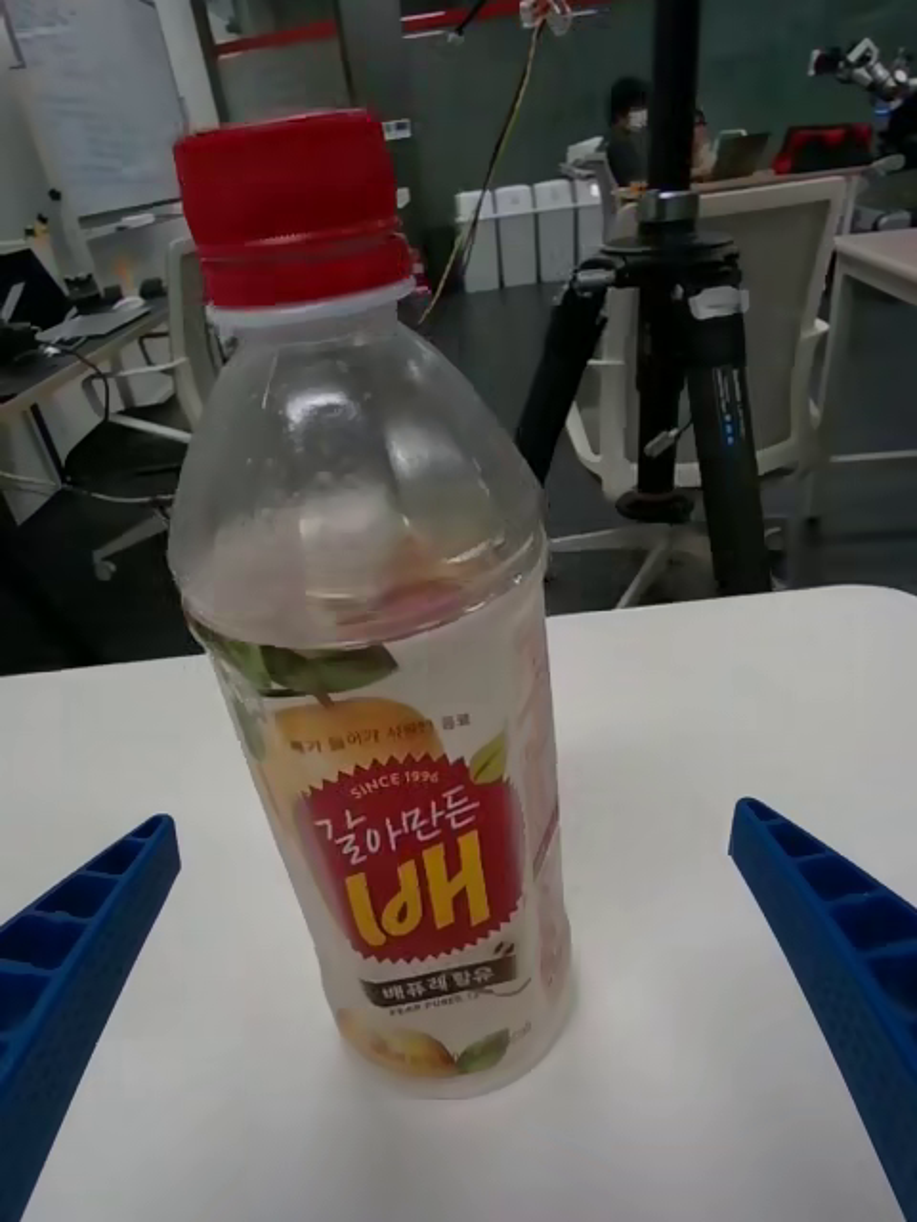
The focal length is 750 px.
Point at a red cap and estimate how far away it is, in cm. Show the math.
Position in the image: (316, 205)
Edge pixels: (189, 228), (394, 191)
Size in pixels = √((394 − 189)² + (228 − 191)²) = 208 px
Actual size ≈ 2.9 cm
Distance from the camera = focal length × actual size ÷ size in pixels = 750 × 2.9 ÷ 208 = 10.5 cm
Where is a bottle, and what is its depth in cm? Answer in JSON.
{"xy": [363, 575], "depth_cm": 11.1}
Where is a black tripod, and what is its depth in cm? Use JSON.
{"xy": [692, 302], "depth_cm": 50.9}
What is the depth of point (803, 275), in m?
1.398
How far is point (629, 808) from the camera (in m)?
0.260
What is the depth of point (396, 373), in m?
0.113
